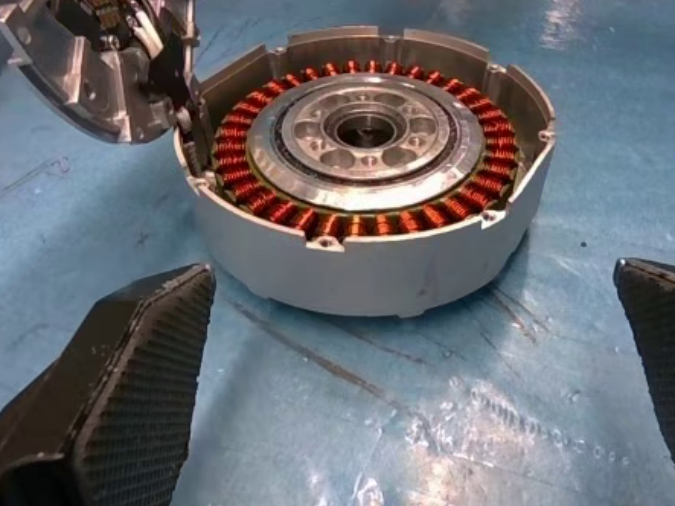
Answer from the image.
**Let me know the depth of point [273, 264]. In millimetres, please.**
128 millimetres.

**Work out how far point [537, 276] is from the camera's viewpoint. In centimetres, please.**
14.9 centimetres.

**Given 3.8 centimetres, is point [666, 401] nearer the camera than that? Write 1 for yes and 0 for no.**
0

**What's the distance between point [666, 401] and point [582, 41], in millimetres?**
193 millimetres.

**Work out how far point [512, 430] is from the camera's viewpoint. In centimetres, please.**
12.0 centimetres.

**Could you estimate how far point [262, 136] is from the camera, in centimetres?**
15.3 centimetres.

